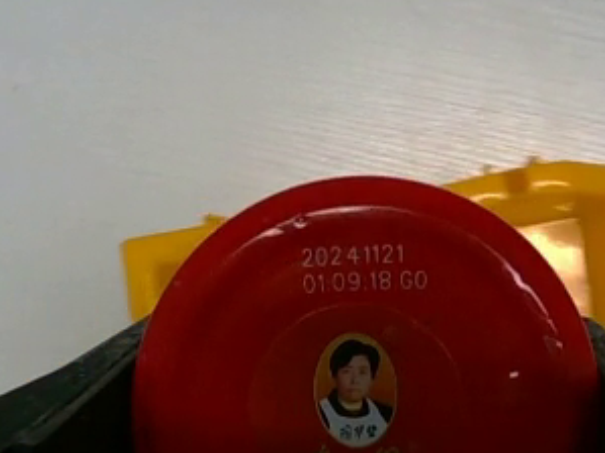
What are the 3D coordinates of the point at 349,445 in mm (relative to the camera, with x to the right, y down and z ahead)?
(6, 29, 105)

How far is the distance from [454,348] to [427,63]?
0.751 ft

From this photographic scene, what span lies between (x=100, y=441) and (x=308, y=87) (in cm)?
23.3

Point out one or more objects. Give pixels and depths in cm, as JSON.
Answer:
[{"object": "yellow bin", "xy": [591, 233], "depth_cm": 25.4}, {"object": "red-capped jar", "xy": [365, 405], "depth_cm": 10.4}]

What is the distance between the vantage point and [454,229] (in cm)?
10.4

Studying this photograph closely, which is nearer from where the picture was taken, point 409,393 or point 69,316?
point 409,393

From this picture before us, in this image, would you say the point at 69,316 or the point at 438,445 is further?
the point at 69,316

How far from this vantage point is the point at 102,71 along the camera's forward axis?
0.338 m

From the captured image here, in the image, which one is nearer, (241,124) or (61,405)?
(61,405)

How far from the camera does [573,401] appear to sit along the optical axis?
10.3cm

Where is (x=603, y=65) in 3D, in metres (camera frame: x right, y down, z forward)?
(0.119, -0.064, 0.302)

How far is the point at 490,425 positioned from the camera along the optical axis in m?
0.102

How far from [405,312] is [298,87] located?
0.756 ft

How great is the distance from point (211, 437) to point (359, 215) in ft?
0.116

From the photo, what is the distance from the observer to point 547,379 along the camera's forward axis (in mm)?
102

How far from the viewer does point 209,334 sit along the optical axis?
107 millimetres

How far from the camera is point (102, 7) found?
0.339 m

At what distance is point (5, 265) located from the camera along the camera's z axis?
1.121 ft
